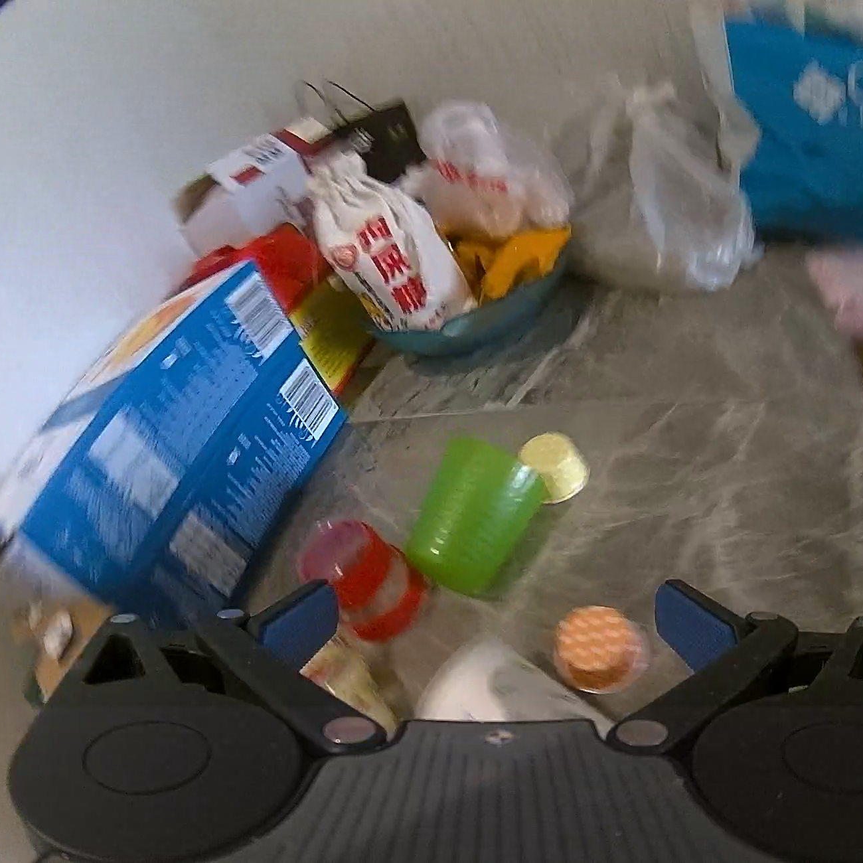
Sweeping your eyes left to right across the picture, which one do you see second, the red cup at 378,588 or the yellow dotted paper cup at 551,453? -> The yellow dotted paper cup
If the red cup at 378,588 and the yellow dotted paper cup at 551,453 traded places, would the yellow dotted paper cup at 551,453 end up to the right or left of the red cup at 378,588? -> Left
